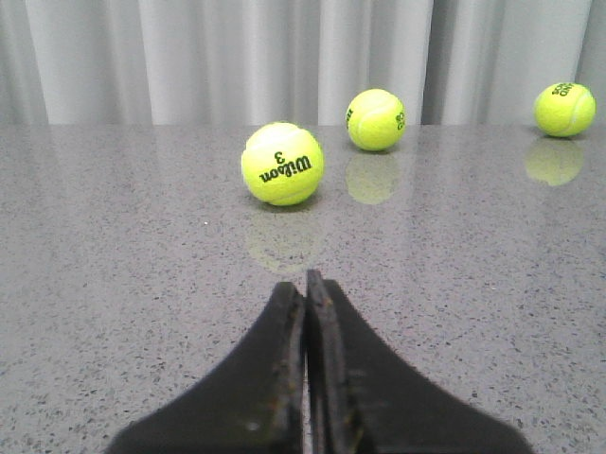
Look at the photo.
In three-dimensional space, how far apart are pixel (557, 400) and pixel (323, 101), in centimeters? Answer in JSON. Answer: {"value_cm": 49.1}
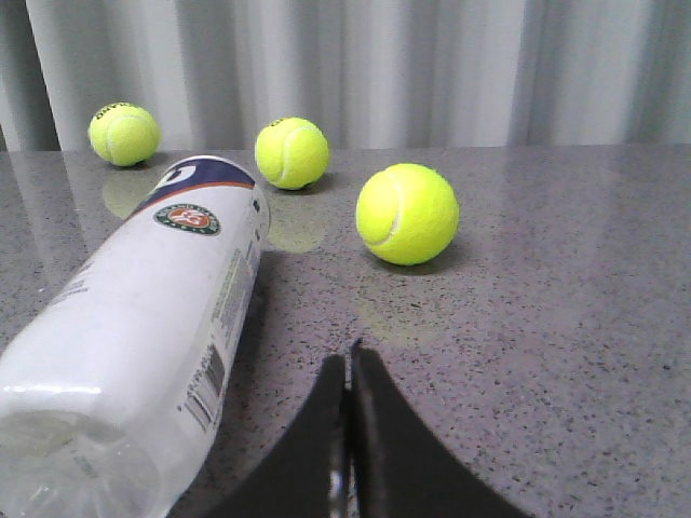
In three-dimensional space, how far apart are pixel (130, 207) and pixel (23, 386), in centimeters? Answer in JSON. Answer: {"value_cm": 34.3}
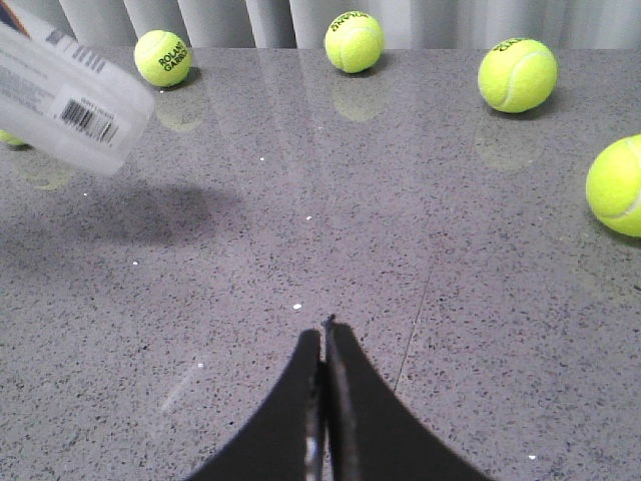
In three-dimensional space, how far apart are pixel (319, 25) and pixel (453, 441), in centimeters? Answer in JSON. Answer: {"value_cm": 56.3}
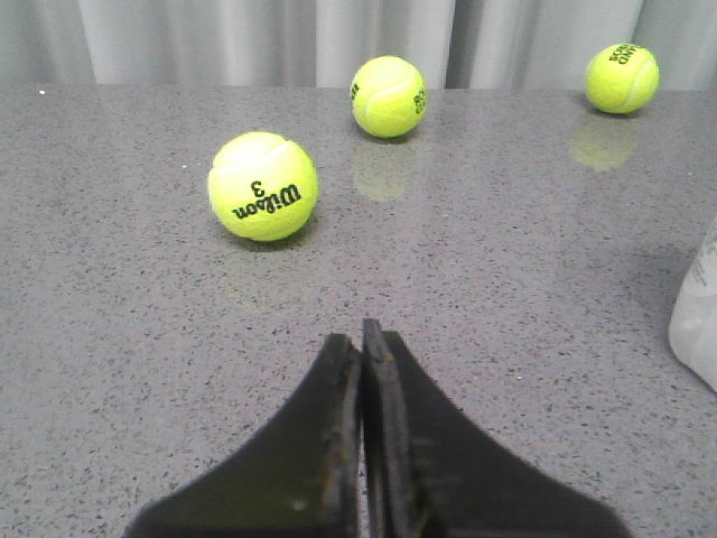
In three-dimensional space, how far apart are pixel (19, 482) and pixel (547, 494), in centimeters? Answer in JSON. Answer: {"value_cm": 23.0}
